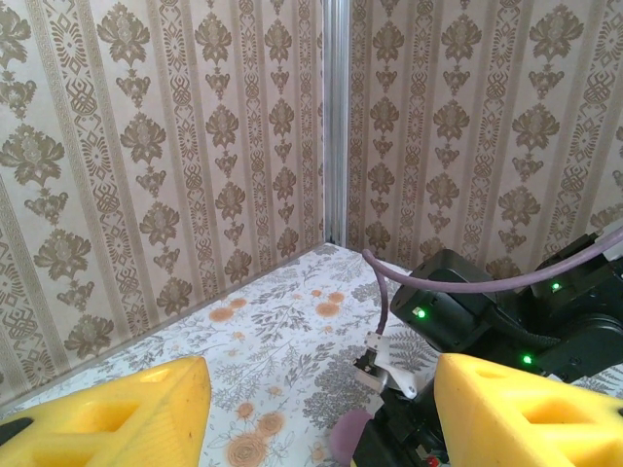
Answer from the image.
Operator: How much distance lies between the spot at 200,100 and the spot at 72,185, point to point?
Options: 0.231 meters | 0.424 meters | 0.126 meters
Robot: 0.231 meters
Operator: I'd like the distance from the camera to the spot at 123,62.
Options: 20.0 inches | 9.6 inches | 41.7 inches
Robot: 20.0 inches
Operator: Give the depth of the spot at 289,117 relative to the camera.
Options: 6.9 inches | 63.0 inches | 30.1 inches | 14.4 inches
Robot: 30.1 inches
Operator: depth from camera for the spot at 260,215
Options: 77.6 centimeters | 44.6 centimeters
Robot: 77.6 centimeters
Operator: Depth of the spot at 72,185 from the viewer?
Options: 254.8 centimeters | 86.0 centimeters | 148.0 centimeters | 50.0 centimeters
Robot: 50.0 centimeters
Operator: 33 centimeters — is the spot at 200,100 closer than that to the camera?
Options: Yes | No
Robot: No
